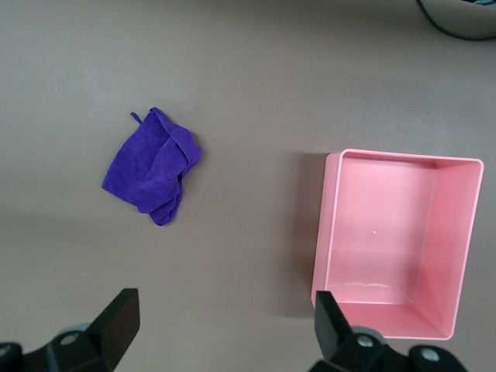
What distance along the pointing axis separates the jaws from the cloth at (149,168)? approximately 14.6 in
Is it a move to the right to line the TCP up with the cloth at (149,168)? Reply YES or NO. NO
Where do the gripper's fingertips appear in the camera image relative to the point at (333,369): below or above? above
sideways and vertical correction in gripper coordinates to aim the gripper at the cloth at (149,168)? 6.4 in to the left, then 2.0 in up
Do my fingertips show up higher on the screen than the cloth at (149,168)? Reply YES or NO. NO
